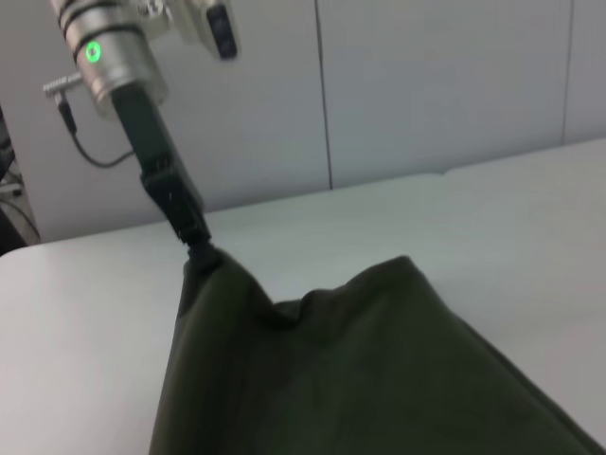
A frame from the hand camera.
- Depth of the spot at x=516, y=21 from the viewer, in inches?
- 33.4 in
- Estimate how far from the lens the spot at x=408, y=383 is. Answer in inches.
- 15.5 in
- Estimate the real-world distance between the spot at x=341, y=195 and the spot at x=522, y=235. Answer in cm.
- 26.3 cm
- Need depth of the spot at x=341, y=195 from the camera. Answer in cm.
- 79.3 cm
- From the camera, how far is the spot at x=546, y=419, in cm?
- 35.0 cm
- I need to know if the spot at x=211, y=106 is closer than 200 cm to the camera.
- yes
